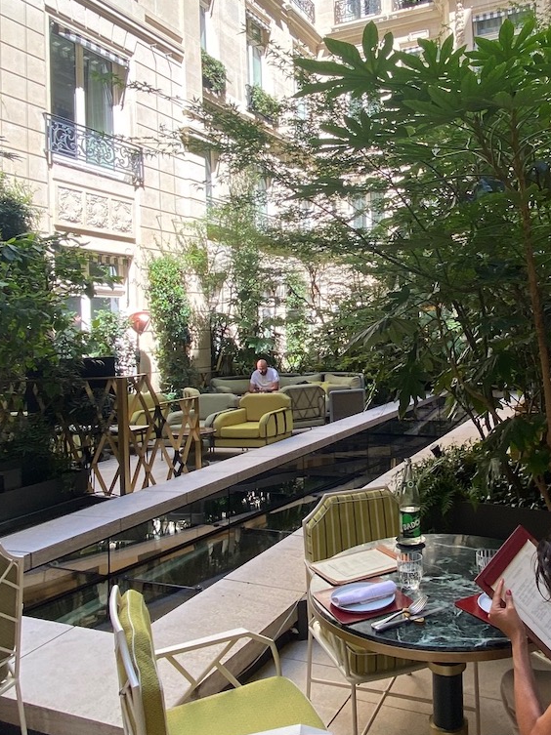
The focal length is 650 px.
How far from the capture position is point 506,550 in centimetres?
193

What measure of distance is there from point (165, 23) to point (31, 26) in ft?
10.6

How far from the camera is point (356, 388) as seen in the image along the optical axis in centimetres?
1119

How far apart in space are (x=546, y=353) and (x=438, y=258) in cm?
68

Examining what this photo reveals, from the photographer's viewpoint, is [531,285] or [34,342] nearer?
[531,285]

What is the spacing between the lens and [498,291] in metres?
3.25

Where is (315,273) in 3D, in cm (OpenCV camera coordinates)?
(76, -170, 1150)

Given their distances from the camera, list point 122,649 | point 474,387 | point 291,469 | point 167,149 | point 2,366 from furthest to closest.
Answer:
1. point 167,149
2. point 291,469
3. point 2,366
4. point 474,387
5. point 122,649

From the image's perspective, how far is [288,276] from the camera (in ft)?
44.5

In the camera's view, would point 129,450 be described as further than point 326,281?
No

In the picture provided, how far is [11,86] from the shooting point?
978 cm

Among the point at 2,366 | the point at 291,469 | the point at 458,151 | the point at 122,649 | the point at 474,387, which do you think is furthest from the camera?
the point at 291,469

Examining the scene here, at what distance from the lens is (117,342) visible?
11.3 meters

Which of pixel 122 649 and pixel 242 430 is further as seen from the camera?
pixel 242 430

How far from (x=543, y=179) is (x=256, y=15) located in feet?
52.9

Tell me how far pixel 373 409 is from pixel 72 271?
5430 mm

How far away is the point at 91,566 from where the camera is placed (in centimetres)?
470

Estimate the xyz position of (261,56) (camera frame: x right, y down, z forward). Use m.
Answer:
(-0.31, -8.33, 16.98)

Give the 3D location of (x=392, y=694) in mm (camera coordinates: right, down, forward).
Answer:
(544, 1449, 2998)

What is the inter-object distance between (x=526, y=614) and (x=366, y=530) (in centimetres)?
144

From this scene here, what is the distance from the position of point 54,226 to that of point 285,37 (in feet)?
36.1

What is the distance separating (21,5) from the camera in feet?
32.4

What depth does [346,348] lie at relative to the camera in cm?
351
